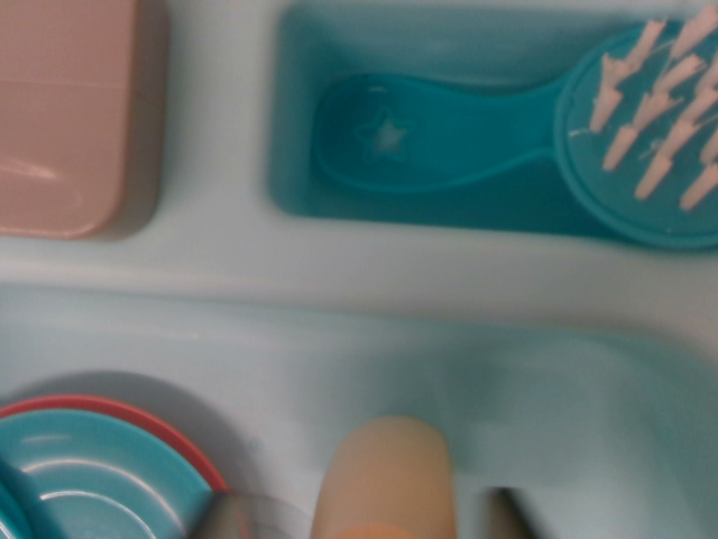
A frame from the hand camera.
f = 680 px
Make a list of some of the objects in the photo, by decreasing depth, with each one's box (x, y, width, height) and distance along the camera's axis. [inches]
teal plate: [0, 410, 212, 129]; 7.1 in
teal hairbrush: [313, 4, 405, 244]; 4.4 in

